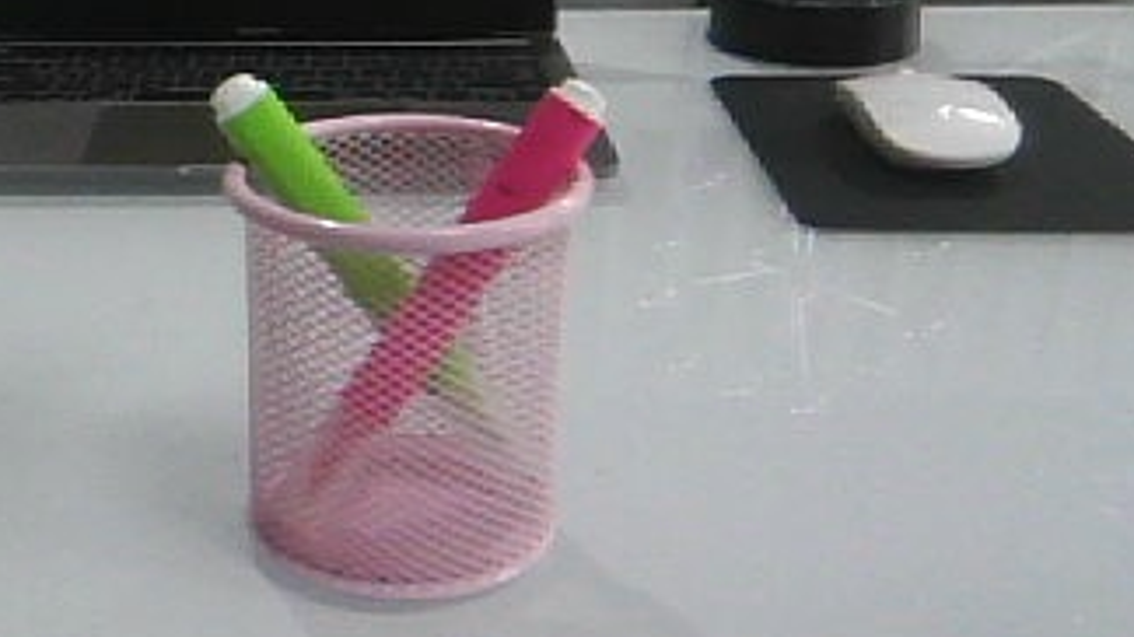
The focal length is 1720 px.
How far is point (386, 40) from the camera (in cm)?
88.2
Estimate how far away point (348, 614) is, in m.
0.421
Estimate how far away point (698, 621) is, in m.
0.419
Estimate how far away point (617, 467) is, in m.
0.492
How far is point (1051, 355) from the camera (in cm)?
55.9
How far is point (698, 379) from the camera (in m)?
0.544
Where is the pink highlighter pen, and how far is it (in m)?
(519, 176), 0.414 m
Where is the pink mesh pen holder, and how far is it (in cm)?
(411, 390), 40.1 cm
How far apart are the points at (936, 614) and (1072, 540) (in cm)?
5.6
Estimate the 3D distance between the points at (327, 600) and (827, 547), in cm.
13.4
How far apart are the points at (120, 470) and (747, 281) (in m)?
0.249
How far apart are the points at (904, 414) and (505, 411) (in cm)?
17.3
